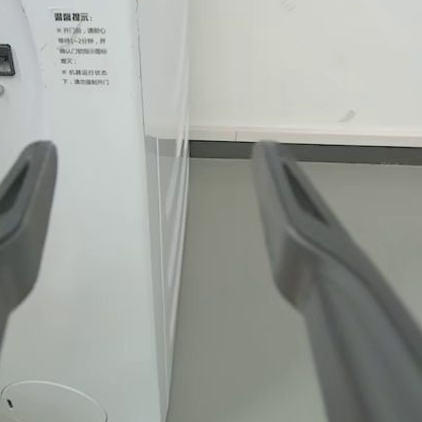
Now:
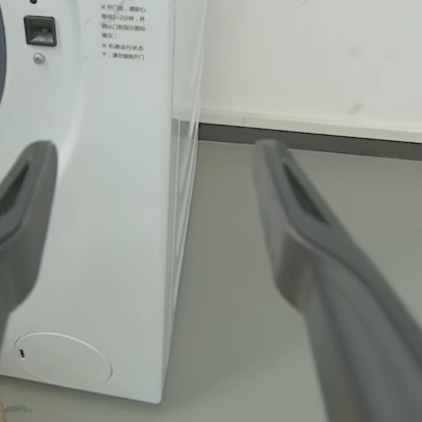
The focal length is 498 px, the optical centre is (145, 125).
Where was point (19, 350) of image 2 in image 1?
[6, 400]
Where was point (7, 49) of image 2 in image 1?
out of view
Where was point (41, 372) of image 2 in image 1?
out of view
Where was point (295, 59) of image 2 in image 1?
[284, 69]
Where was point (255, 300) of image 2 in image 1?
[257, 326]
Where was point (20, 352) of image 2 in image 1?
[8, 402]
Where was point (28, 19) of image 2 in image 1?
out of view
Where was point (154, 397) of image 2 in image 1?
out of view
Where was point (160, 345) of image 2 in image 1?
[156, 387]
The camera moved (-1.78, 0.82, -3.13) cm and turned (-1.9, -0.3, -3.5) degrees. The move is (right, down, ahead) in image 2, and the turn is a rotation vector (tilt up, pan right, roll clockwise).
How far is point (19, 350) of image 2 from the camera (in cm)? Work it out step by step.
In image 1: (6, 400)
Lens distortion: too large to triangulate
Depth by eye: about 56.5 cm
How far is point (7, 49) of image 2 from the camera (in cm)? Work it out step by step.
In image 1: out of view, so can't triangulate
Depth by eye: about 37.5 cm
